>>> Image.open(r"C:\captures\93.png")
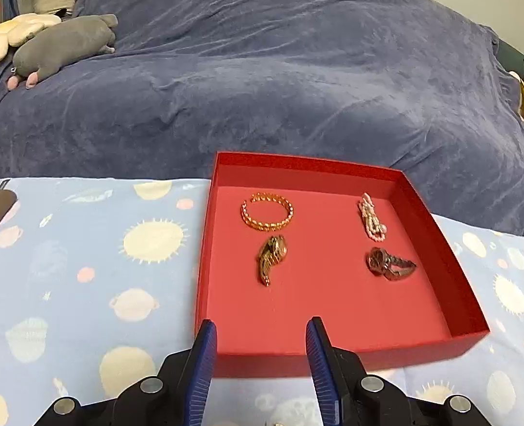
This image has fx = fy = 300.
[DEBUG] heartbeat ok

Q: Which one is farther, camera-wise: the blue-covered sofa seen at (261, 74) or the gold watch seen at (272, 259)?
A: the blue-covered sofa
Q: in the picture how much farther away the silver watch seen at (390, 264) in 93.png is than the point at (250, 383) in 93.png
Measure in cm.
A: 9.2 cm
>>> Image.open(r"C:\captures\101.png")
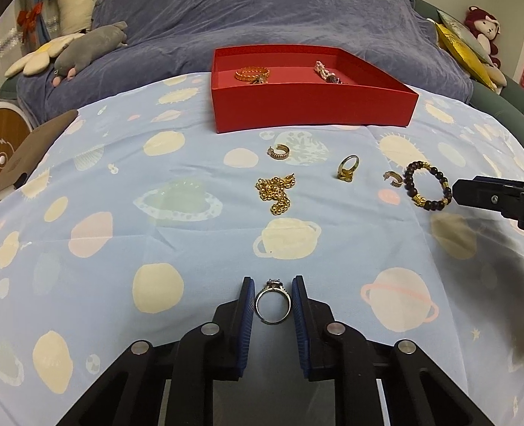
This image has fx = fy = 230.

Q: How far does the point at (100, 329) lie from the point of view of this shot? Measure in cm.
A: 10.4 cm
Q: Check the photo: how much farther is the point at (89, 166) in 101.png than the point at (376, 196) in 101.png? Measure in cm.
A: 3.5 cm
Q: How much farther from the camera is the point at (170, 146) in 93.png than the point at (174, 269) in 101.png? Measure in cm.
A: 62.8 cm
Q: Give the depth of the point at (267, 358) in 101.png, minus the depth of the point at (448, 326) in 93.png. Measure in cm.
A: -14.2 cm
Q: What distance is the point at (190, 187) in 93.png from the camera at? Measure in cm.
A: 36.7 cm
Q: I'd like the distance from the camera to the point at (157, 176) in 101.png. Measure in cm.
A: 18.6 cm
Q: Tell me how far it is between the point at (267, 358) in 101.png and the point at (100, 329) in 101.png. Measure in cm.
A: 10.3 cm
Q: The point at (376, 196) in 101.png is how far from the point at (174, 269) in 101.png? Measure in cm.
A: 15.7 cm
